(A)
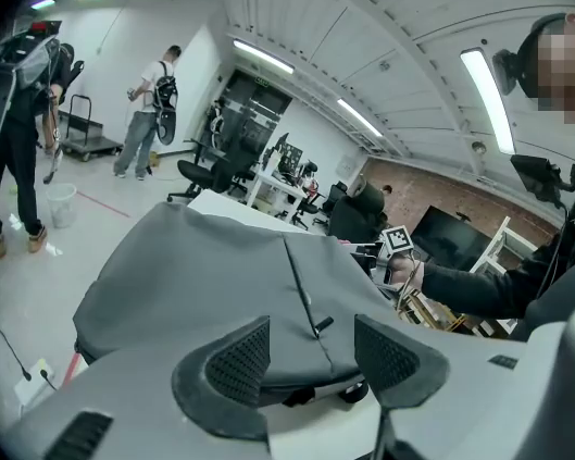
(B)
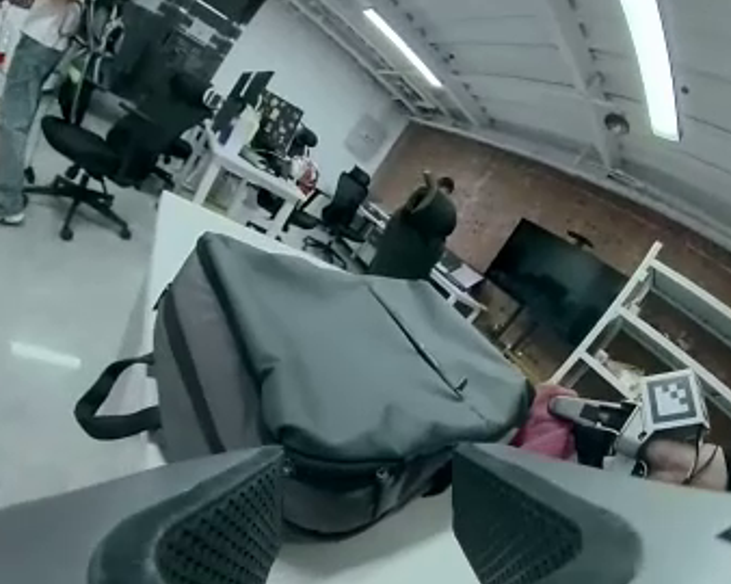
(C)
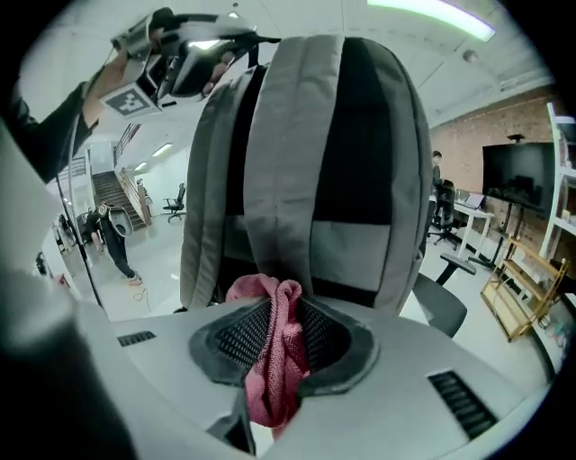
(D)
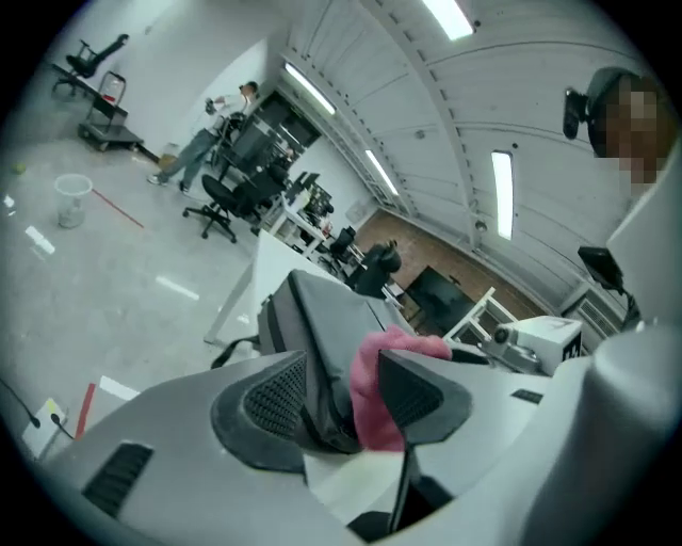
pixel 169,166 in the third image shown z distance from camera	3.74 m
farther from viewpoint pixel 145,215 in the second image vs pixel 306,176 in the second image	pixel 306,176 in the second image
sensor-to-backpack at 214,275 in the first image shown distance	0.20 m
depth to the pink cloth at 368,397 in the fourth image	0.11 m
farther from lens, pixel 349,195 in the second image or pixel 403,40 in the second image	pixel 349,195 in the second image
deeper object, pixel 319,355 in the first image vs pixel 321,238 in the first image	pixel 321,238 in the first image
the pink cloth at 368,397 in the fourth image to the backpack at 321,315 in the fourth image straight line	0.14 m
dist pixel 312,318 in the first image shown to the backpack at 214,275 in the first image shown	0.14 m
